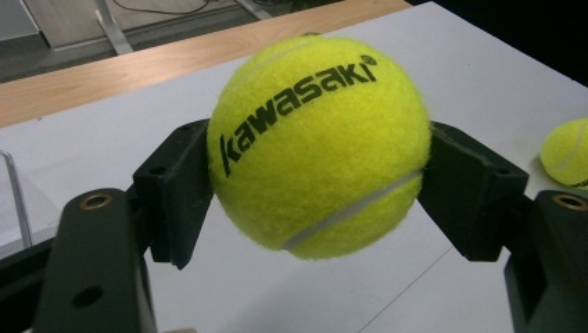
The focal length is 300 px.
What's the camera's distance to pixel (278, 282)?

Looks like 207 mm.

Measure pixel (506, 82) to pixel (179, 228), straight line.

They're about 470 mm apart.

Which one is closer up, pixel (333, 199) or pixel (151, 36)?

Pixel (333, 199) is closest.

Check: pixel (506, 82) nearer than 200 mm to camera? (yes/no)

no

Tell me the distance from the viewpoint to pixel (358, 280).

It's about 214 mm away.

